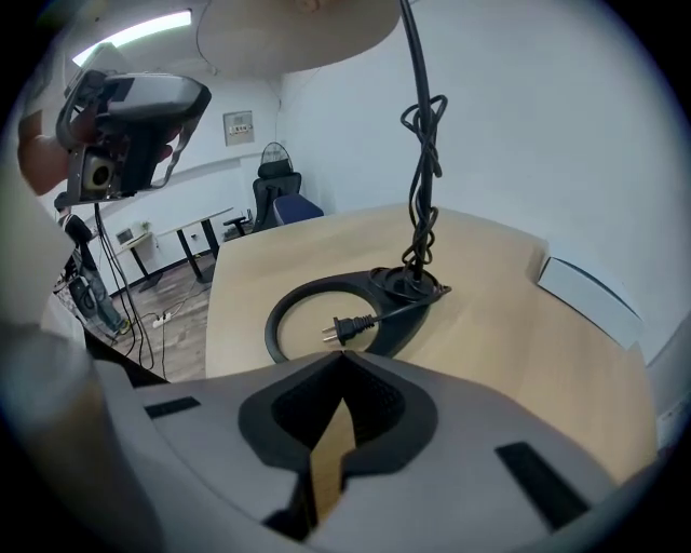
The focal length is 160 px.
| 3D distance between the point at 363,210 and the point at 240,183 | 267.1 cm |
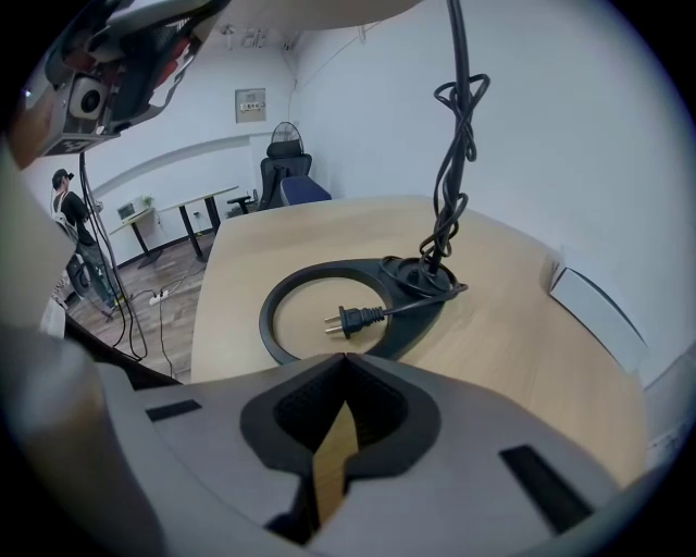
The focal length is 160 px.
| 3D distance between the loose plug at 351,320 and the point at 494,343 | 15.6 cm |
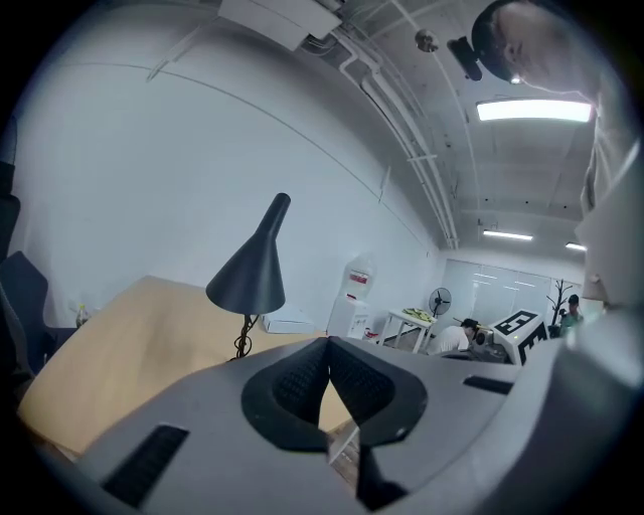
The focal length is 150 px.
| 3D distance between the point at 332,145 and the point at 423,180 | 153.6 cm |
